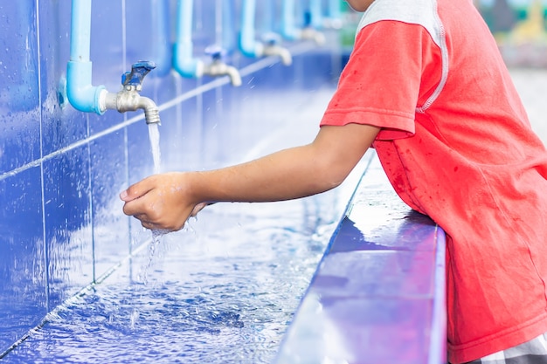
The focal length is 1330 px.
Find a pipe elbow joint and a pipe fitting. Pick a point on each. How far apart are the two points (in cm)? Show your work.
Pipe elbow joint: at (83, 88), depth ≈ 170.7 cm
Pipe fitting: at (131, 104), depth ≈ 173.2 cm
Gap in the image plane ≈ 6.2 cm
Depth gap = 173.2 - 170.7 = 2.5 cm
Total distance = √(gap in the image plane² + depth gap²) = √(6.2² + 2.5²) = 6.7 cm
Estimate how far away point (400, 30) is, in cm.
142.6
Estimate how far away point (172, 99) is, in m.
2.284
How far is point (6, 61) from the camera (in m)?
1.564
